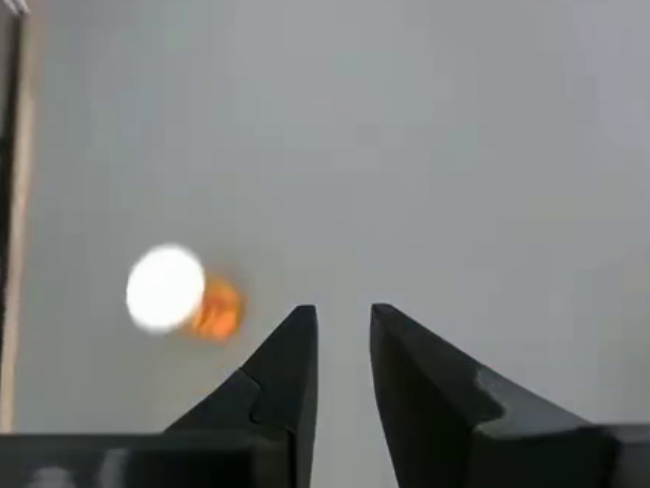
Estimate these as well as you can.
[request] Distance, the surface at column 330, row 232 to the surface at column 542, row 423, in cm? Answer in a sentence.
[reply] The distance of the surface at column 330, row 232 from the surface at column 542, row 423 is about 27.9 cm.
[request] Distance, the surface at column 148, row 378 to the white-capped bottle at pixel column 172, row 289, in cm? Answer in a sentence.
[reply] The distance of the surface at column 148, row 378 from the white-capped bottle at pixel column 172, row 289 is about 9.9 cm.
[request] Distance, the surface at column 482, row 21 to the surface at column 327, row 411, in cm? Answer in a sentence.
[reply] The distance of the surface at column 482, row 21 from the surface at column 327, row 411 is about 29.0 cm.
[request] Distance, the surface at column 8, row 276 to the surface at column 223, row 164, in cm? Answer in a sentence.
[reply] The distance of the surface at column 8, row 276 from the surface at column 223, row 164 is about 21.4 cm.
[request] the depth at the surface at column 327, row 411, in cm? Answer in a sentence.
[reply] The estimated depth of the surface at column 327, row 411 from the camera is 29.7 cm.
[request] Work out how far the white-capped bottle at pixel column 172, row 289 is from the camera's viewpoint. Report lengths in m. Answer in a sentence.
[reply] The range from the camera to the white-capped bottle at pixel column 172, row 289 is 0.282 m.
